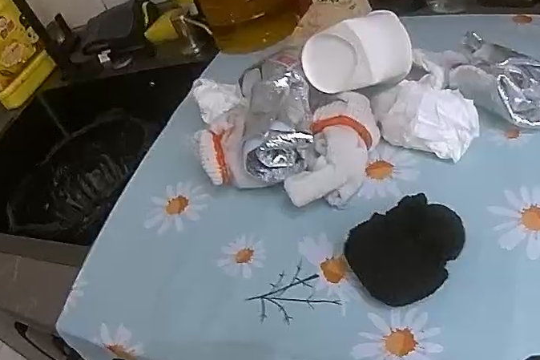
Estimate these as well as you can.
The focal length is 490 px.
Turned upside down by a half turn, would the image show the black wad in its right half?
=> no
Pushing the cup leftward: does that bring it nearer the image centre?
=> yes
